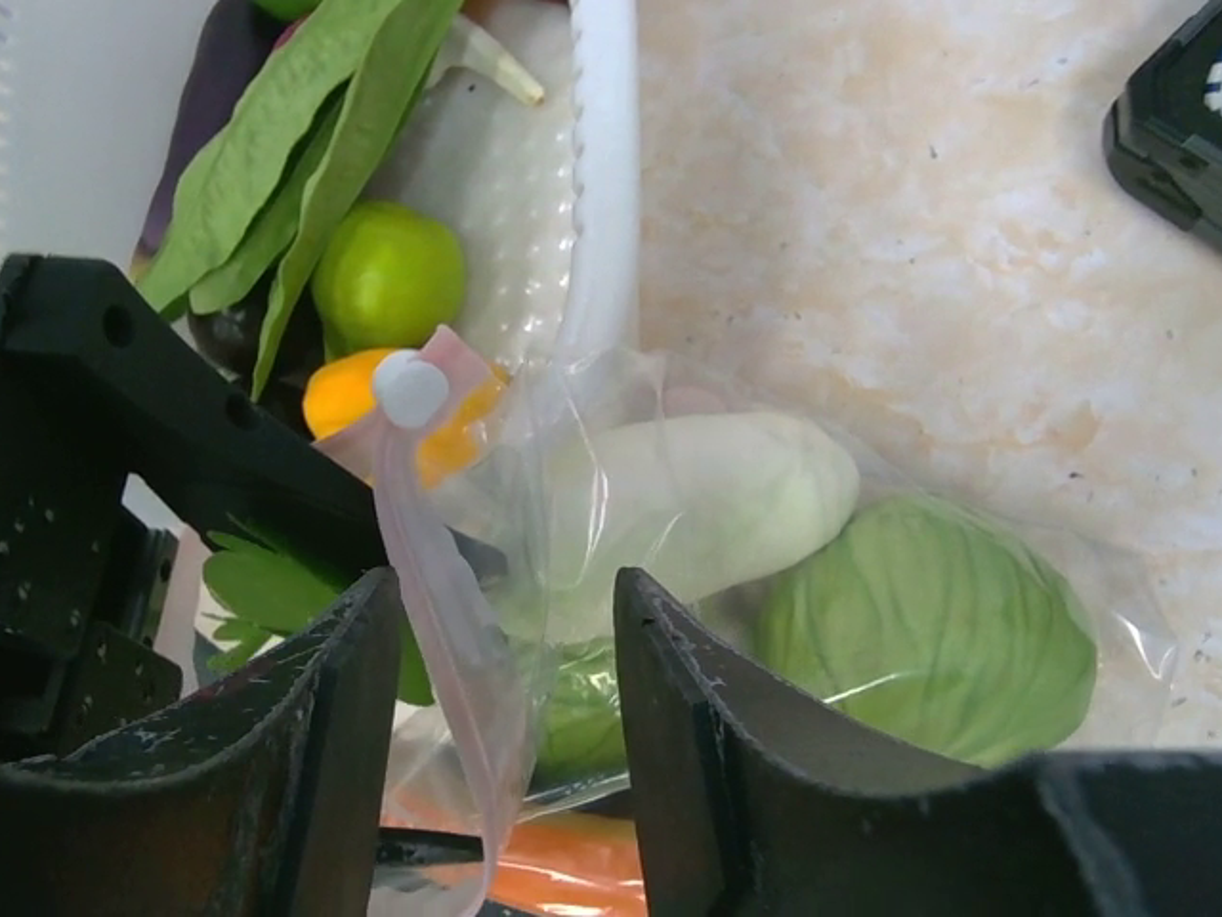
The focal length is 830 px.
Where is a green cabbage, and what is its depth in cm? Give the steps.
Location: (919, 625)
Opposite edges: (803, 562), (1087, 704)
Apparent size = √((1087 - 803)² + (704 - 562)²) = 318 px
Real size ≈ 9.3 cm
Depth = focal length · real size / apparent size = 830 · 9.3 / 318 = 24.3 cm
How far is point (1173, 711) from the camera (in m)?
0.290
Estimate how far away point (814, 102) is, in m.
0.358
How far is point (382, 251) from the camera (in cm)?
35.7
